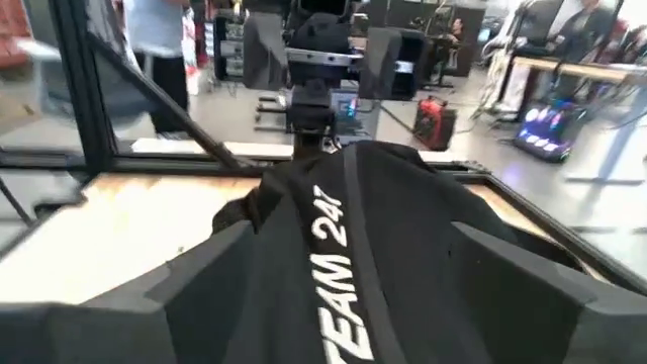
Could you check if the spot at (x=493, y=291) is closer to the camera than 3.5 centimeters? Answer in JSON.
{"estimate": false}
Camera-wise, the spot at (x=398, y=119) or the spot at (x=107, y=229), which is closer? Answer in JSON.
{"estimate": "spot at (x=107, y=229)"}
Measure how far the spot at (x=398, y=119) and the spot at (x=107, y=229) are from each other. Measure in centimetres. Answer in JSON.
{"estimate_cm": 385.5}
Compute the depth of the spot at (x=277, y=195) in camera coordinates. Measure in centimetres. Answer in JSON.
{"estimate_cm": 31.7}
I want the one farther from the camera, the spot at (x=435, y=128) or the spot at (x=559, y=244). Answer in JSON.
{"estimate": "spot at (x=435, y=128)"}
Distance of the spot at (x=627, y=253) from camera < 400 centimeters? Answer in JSON.
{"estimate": true}
